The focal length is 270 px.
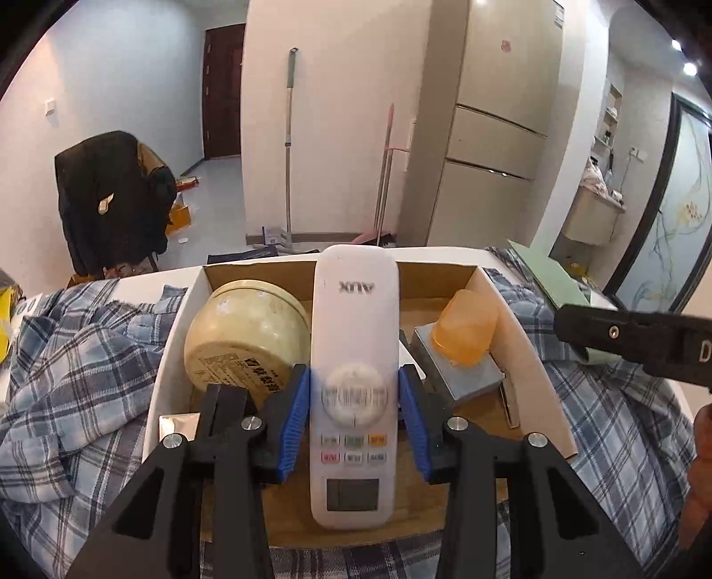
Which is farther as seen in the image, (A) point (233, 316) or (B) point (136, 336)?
(B) point (136, 336)

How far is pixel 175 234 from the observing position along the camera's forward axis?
166.6 cm

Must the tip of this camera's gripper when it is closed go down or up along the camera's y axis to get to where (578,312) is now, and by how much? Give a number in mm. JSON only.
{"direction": "up", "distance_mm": 29}

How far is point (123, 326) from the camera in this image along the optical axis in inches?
6.61

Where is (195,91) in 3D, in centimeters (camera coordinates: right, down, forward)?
(-218.1, -283.9, 240.9)

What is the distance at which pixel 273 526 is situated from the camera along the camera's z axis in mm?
104

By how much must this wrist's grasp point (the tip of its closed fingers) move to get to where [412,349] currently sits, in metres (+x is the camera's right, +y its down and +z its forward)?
(0.043, 0.002, 0.073)

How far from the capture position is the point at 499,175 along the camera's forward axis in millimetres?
1035

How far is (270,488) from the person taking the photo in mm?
121

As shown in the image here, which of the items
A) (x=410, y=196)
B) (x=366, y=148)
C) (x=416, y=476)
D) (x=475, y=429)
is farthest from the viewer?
(x=410, y=196)

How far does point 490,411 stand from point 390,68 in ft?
5.067

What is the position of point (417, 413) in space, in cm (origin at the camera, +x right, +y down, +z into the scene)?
(2.1, 3.9, 8.7)

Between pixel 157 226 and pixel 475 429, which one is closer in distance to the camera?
pixel 475 429

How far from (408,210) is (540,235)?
0.853 meters

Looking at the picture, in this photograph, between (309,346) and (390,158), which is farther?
(390,158)

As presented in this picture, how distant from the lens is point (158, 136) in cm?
189.0

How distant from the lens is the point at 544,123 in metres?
0.839

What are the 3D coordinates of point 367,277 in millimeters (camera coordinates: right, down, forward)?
(6, -11, 133)

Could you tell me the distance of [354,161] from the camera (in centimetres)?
136.4

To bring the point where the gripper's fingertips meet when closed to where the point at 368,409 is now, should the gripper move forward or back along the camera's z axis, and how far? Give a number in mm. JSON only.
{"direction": "back", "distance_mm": 19}

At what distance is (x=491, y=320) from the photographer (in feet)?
0.605

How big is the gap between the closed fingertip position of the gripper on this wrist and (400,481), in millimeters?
76

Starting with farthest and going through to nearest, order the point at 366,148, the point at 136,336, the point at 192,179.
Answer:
1. the point at 192,179
2. the point at 366,148
3. the point at 136,336

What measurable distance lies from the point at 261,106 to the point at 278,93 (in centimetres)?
11.3

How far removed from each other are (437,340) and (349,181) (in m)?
1.443

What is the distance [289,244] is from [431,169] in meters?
0.916

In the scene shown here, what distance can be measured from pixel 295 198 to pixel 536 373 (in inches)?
59.99
